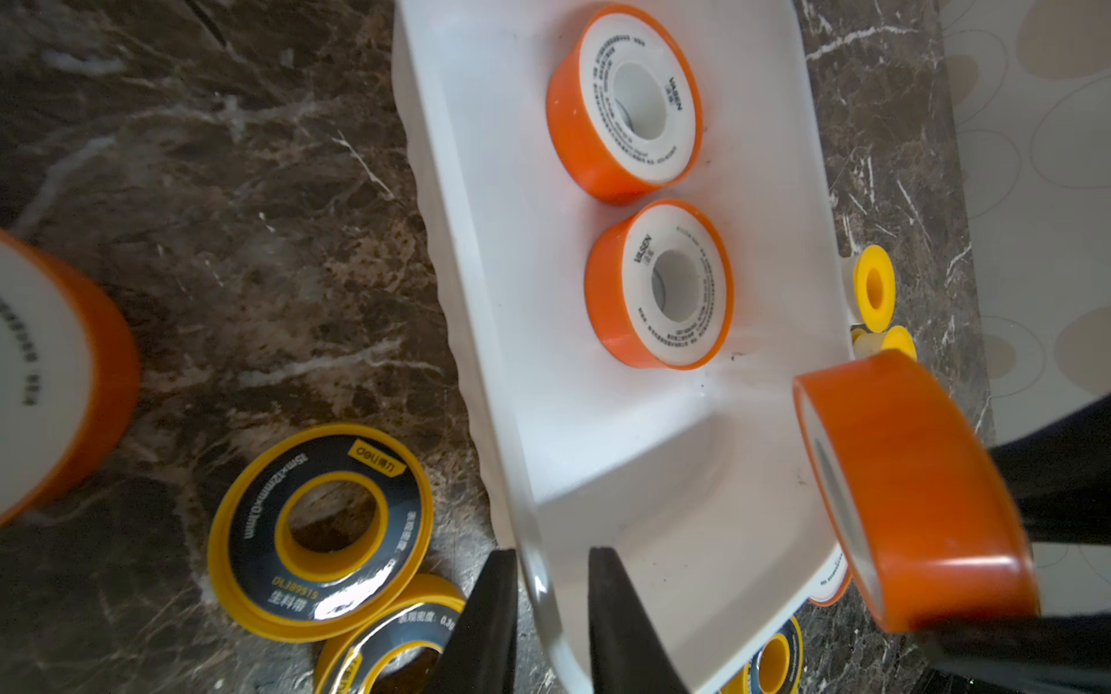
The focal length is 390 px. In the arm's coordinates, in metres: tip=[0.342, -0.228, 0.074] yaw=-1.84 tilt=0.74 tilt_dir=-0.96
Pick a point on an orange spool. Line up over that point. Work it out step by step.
Orange spool: at (920, 507)
Where the gripper would land: (551, 566)
Gap right in the picture ≈ 0.067 m
Gap up in the picture ≈ 0.015 m
Picture right, in the arm's axes = (cos(yaw), sin(yaw)) = (cos(-1.84), sin(-1.84)) = (-0.266, -0.964)
Picture up, in the arm's axes = (-sin(yaw), cos(yaw)) = (0.964, -0.266)
Move = gap right · picture right + gap up · picture up = 0.067 · (-0.266, -0.964) + 0.015 · (0.964, -0.266) = (-0.003, -0.069) m
New position = tip + move = (0.342, -0.228) + (-0.003, -0.069) = (0.339, -0.297) m
Distance to move = √((-0.003)² + (-0.069)²) = 0.069 m
Already lined up (within 0.02 m)? 0.069 ≥ 0.02, so no
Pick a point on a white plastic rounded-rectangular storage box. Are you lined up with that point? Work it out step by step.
White plastic rounded-rectangular storage box: at (657, 464)
Where the gripper would land: (551, 566)
Gap right in the picture ≈ 0.092 m
Gap up in the picture ≈ 0.004 m
Picture right, in the arm's axes = (cos(yaw), sin(yaw)) = (cos(-1.84), sin(-1.84)) = (-0.266, -0.964)
Picture up, in the arm's axes = (-sin(yaw), cos(yaw)) = (0.964, -0.266)
Move = gap right · picture right + gap up · picture up = 0.092 · (-0.266, -0.964) + 0.004 · (0.964, -0.266) = (-0.021, -0.090) m
New position = tip + move = (0.342, -0.228) + (-0.021, -0.090) = (0.321, -0.318) m
Distance to move = √((-0.021)² + (-0.090)²) = 0.092 m
Lined up (within 0.02 m)? 0.092 ≥ 0.02, so no
